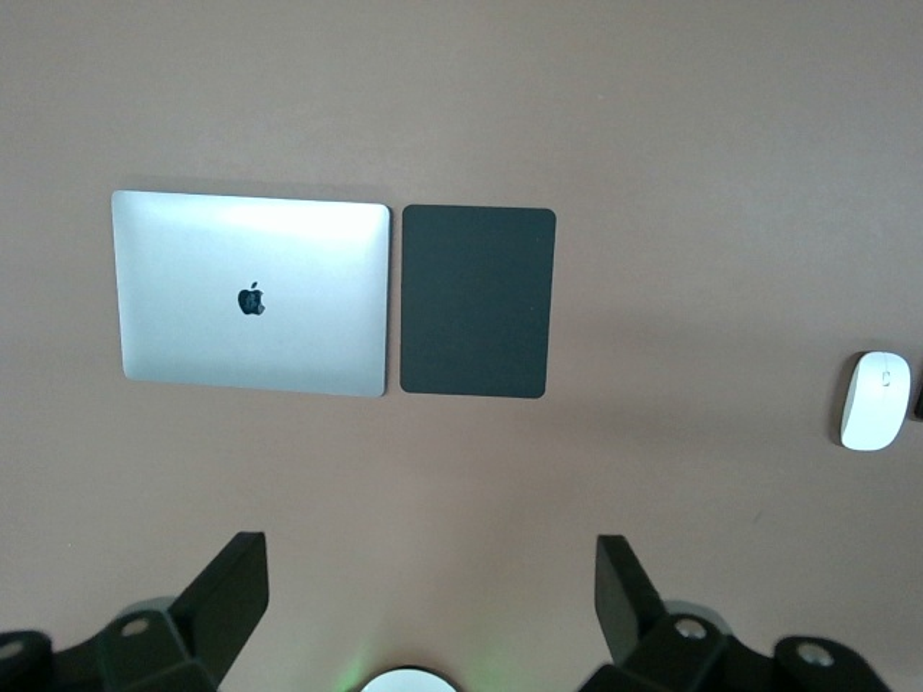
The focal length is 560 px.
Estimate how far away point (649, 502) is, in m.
0.653
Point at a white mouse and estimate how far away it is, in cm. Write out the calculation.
Position in the image: (880, 388)
Edge pixels: (867, 450), (886, 353)
Apparent span = √((886 − 867)² + (450 − 353)²) = 99 px
Physical span ≈ 11.1 cm
Distance = focal length × physical span / apparent span = 560 × 11.1 / 99 = 62.8 cm
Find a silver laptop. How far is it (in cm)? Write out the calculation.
Position in the image: (248, 291)
Edge pixels: (116, 286), (387, 301)
Apparent span = √((387 − 116)² + (301 − 286)²) = 271 px
Physical span ≈ 30.6 cm
Distance = focal length × physical span / apparent span = 560 × 30.6 / 271 = 63.2 cm
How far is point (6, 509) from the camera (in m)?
0.683
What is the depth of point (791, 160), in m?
0.573
